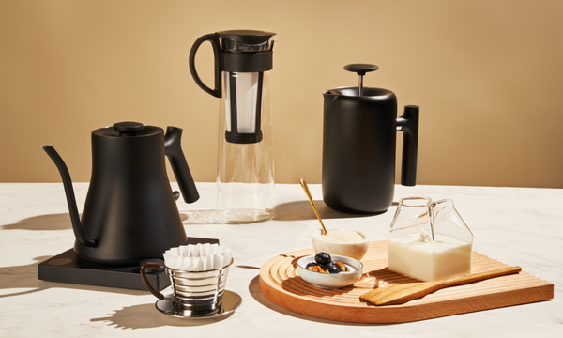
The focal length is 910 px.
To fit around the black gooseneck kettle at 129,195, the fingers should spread two hundred fourteen millimetres.
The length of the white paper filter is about eighty-two millimetres.
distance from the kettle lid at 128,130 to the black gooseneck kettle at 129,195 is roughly eighty-seven millimetres
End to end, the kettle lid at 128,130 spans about ninety-two millimetres.
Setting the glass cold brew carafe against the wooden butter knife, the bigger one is the glass cold brew carafe.
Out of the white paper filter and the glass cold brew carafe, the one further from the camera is the glass cold brew carafe.
